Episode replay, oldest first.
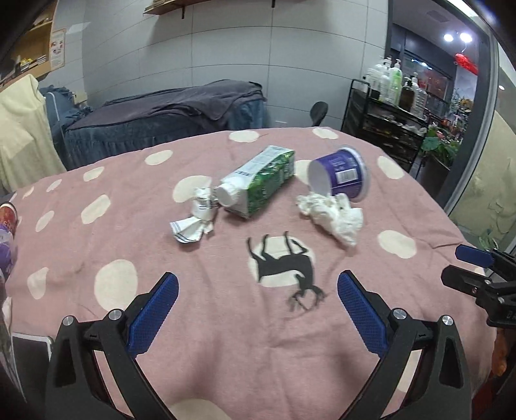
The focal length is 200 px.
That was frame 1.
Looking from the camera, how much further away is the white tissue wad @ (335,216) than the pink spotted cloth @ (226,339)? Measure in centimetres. 7.2
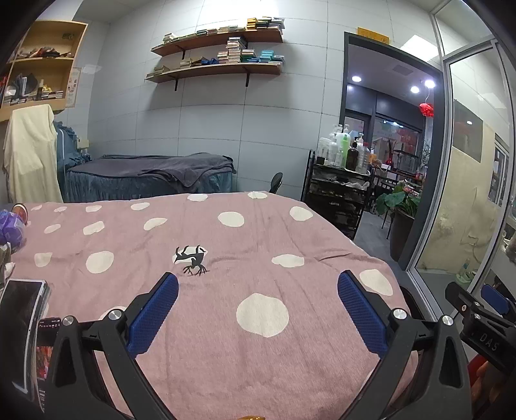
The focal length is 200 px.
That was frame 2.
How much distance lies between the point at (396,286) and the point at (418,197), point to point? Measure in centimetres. 230.0
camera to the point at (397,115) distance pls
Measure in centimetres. 326.2
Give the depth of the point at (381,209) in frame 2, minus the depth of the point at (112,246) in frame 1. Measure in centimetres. 180.2
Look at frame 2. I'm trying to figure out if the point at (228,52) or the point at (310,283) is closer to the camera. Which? point at (310,283)
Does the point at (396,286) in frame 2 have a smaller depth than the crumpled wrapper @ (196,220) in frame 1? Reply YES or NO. NO.
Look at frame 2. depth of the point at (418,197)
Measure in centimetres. 180.7
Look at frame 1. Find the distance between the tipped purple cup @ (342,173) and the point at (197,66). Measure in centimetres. 145.4
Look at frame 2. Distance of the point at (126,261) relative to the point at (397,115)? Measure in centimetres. 513.5
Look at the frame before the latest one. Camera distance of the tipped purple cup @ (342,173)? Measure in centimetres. 23.9
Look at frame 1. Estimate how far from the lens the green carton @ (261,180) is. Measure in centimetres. 23.9
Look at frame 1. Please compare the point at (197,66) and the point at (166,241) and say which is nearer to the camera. point at (166,241)
